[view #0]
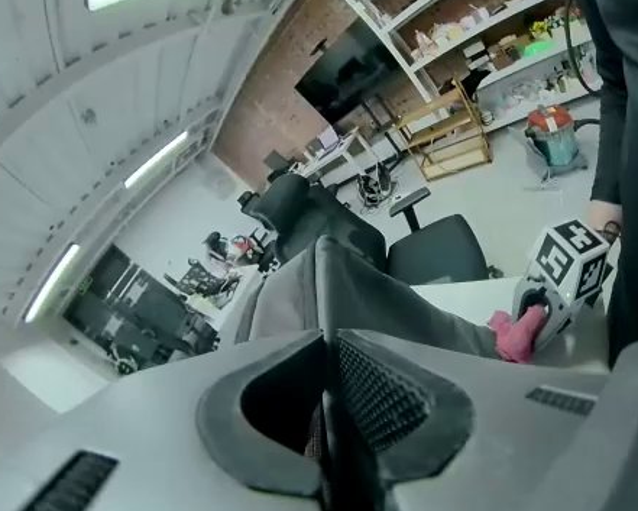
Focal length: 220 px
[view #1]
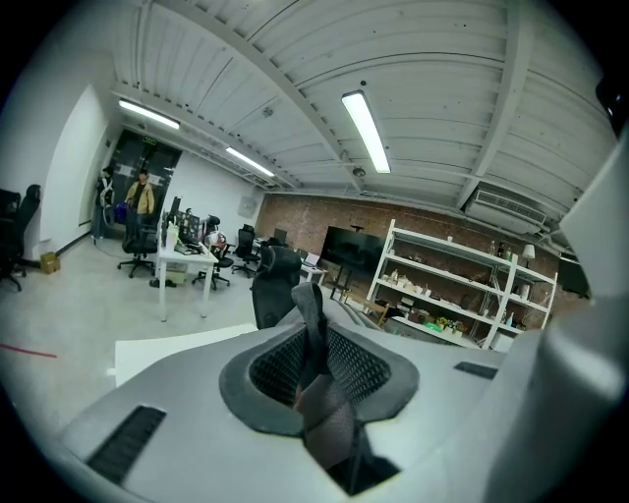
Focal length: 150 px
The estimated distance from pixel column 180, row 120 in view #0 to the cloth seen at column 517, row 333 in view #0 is 4.41 m.
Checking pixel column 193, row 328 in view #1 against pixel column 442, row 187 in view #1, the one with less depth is pixel column 193, row 328 in view #1.
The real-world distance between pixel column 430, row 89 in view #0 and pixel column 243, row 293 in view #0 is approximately 2.88 m.
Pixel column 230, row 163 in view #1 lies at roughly 3.69 m from the camera.
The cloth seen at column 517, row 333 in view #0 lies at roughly 0.25 m from the camera.
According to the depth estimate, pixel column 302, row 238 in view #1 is 4.06 m from the camera.
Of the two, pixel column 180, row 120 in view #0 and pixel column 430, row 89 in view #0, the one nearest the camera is pixel column 430, row 89 in view #0.
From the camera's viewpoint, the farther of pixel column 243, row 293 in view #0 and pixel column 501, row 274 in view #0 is pixel column 243, row 293 in view #0.
